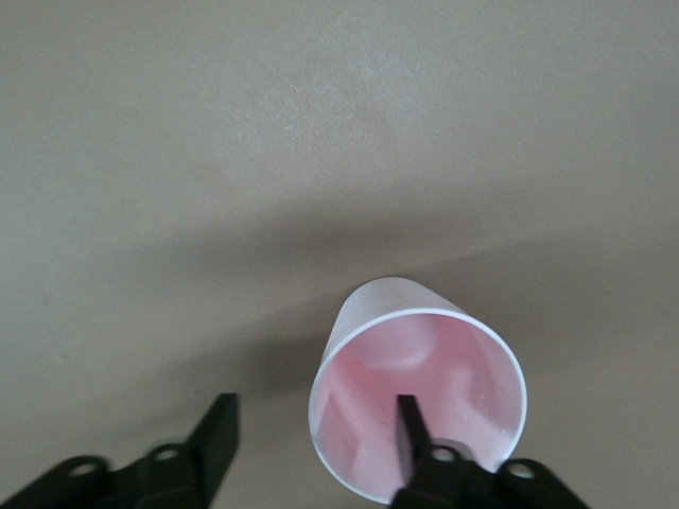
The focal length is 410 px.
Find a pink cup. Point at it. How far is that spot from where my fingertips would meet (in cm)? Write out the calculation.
Where the fingertips would meet: at (316, 414), depth ≈ 16.4 cm
Pink cup: at (414, 355), depth ≈ 21.7 cm
Forward = object depth - fingertip depth = 21.7 - 16.4 = 5.3 cm
Right of the fingertips ≈ 4.8 cm
Down from the fingertips ≈ -1.1 cm
Total distance = √(forward² + right² + down²) = √(5.3² + 4.8² + (-1.1)²) = 7.2 cm
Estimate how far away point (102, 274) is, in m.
0.209
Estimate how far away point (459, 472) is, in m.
0.106
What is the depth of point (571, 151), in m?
0.203
